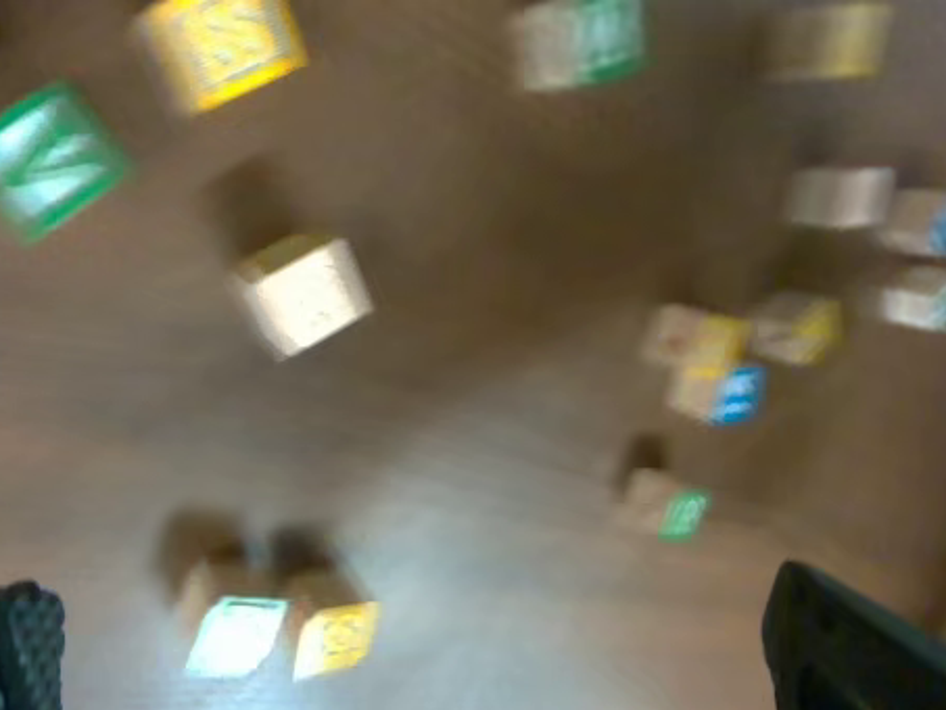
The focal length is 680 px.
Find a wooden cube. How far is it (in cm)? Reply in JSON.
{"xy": [299, 280], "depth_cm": 23.5}
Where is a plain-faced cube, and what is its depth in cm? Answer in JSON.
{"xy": [930, 222], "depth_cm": 42.1}
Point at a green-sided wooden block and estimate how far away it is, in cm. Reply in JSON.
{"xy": [40, 159], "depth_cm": 18.8}
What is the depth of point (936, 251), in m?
0.43
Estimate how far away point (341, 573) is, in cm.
32.3
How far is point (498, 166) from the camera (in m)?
0.29
